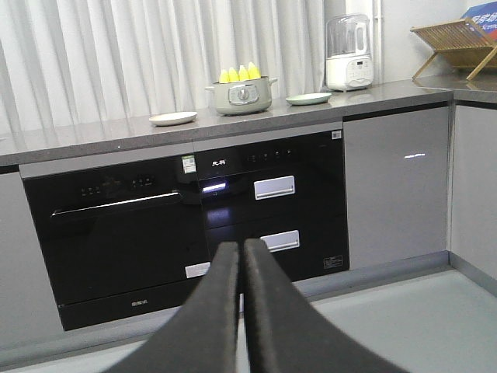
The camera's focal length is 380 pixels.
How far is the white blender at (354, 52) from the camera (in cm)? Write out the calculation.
Actual size ≈ 21.9 cm
Edge pixels: (327, 52), (370, 52)
Size in the image = 370 − 327 = 43 px
Distance from the camera = focal length × actual size ÷ size in the image = 380 × 21.9 ÷ 43 = 193.5 cm
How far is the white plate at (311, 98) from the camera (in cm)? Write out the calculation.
Actual size ≈ 17.8 cm
Edge pixels: (286, 100), (329, 97)
Size in the image = √((329 − 286)² + (100 − 97)²) = 43 px
Distance from the camera = focal length × actual size ÷ size in the image = 380 × 17.8 ÷ 43 = 157.3 cm
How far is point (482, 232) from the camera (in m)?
1.54
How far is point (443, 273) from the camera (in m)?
1.75
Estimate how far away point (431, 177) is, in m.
1.64
